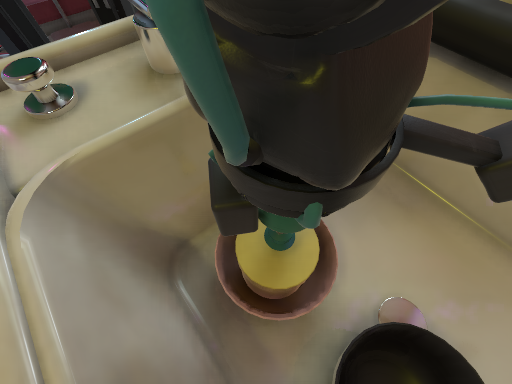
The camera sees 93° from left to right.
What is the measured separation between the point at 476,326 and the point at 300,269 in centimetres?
20.2

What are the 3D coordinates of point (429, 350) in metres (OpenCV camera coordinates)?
(0.147, 0.134, 0.206)

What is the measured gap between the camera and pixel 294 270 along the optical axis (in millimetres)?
202

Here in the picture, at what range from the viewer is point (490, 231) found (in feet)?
0.956

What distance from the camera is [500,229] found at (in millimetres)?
284

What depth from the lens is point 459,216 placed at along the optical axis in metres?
0.306

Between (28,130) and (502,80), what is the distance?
0.418 metres

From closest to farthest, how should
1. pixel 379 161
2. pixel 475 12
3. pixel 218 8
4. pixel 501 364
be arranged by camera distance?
pixel 218 8, pixel 379 161, pixel 475 12, pixel 501 364

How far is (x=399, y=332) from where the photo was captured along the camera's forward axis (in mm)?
209

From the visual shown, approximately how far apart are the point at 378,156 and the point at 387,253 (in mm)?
246

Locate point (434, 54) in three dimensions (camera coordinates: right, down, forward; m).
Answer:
(0.190, -0.146, 0.260)

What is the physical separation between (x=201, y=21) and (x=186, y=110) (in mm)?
178

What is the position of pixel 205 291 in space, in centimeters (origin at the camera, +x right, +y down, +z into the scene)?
(-5.5, 10.8, 26.5)

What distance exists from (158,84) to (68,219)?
0.441 ft

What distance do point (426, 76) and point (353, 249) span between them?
0.696 feet

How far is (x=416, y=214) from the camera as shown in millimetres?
309

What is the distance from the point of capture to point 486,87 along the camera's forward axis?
0.788 feet

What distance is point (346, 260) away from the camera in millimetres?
280

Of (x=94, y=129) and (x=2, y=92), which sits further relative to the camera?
(x=2, y=92)

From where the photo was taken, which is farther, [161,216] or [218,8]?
[161,216]

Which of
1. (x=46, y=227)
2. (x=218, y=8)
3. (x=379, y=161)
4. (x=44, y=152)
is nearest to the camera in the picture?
(x=218, y=8)

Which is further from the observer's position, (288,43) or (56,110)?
(56,110)

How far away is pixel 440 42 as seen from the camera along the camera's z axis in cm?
23.4
